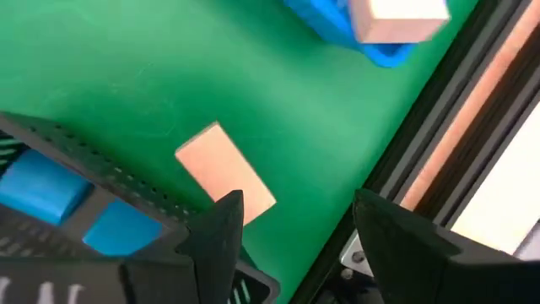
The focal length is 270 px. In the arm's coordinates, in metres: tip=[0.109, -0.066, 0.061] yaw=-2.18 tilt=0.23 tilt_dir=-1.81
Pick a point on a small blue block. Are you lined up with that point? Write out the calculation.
Small blue block: at (42, 189)
Spot straight below the gripper: (265, 155)
Error right in the picture ~ -0.108 m
Error up in the picture ~ -0.002 m
Picture right, in the arm's axes = (cos(yaw), sin(yaw)) = (cos(-2.18), sin(-2.18)) = (-0.572, -0.820)
Picture up, in the arm's axes = (-sin(yaw), cos(yaw)) = (0.820, -0.572)
Move = error right * picture right + error up * picture up = -0.108 * (-0.572, -0.820) + (-0.002) * (0.820, -0.572) = (0.060, 0.090) m
Target = tip + move = (0.109, -0.066) + (0.060, 0.090) = (0.169, 0.024) m
Distance to move = sqrt(0.060**2 + 0.090**2) = 0.108 m
Lined up (within 0.02 m)? 0.108 >= 0.02, so no
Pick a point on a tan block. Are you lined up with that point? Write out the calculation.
Tan block: at (391, 21)
Spot straight below the gripper: (265, 155)
Error right in the picture ~ 0.033 m
Error up in the picture ~ 0.067 m
Picture right, in the arm's axes = (cos(yaw), sin(yaw)) = (cos(-2.18), sin(-2.18)) = (-0.572, -0.820)
Picture up, in the arm's axes = (-sin(yaw), cos(yaw)) = (0.820, -0.572)
Move = error right * picture right + error up * picture up = 0.033 * (-0.572, -0.820) + 0.067 * (0.820, -0.572) = (0.036, -0.065) m
Target = tip + move = (0.109, -0.066) + (0.036, -0.065) = (0.145, -0.131) m
Distance to move = sqrt(0.036**2 + (-0.065)**2) = 0.074 m
Lined up (within 0.02 m)? 0.074 >= 0.02, so no
